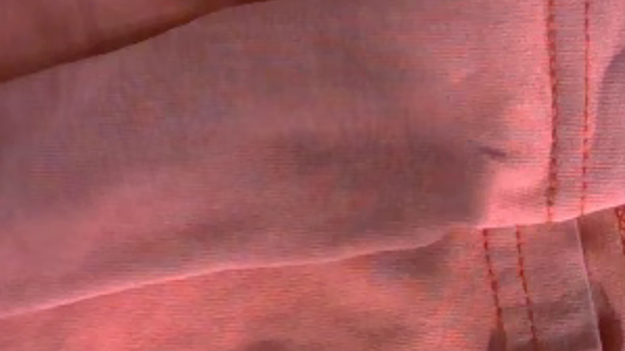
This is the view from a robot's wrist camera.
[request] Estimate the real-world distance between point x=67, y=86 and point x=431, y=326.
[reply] The distance is about 9.6 centimetres.
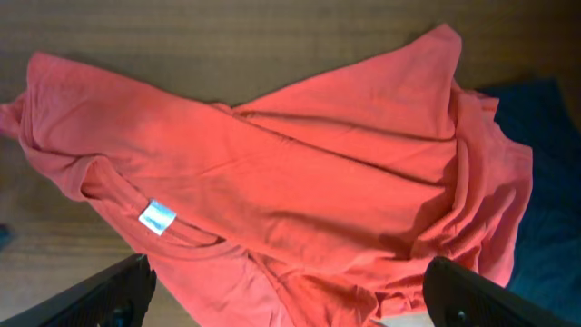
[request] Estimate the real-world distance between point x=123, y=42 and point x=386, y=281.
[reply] The distance is about 47.1 centimetres.
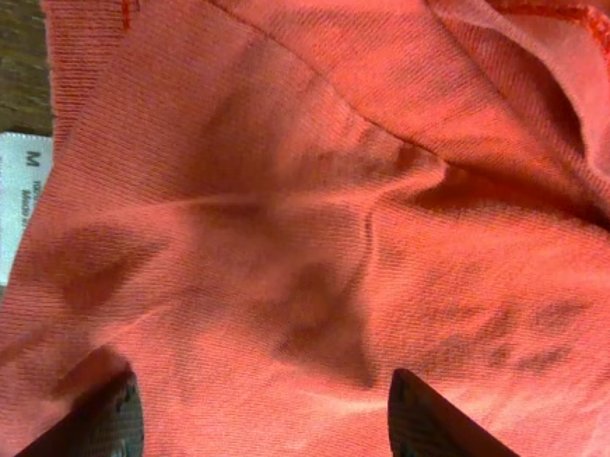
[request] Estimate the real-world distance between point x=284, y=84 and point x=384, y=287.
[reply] The distance is about 5.4 centimetres.
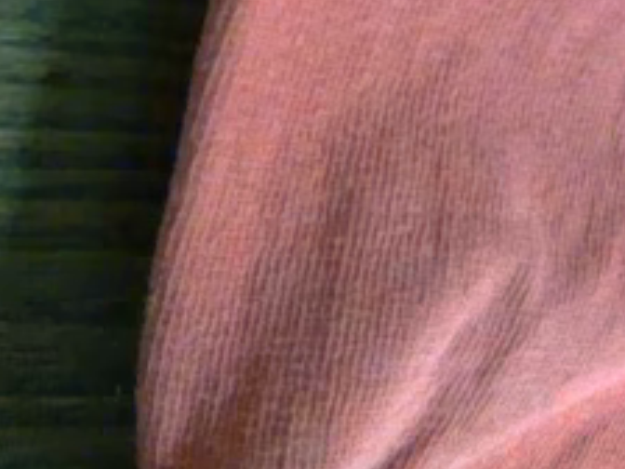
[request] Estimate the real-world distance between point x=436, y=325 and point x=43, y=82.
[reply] The distance is about 4.6 centimetres.
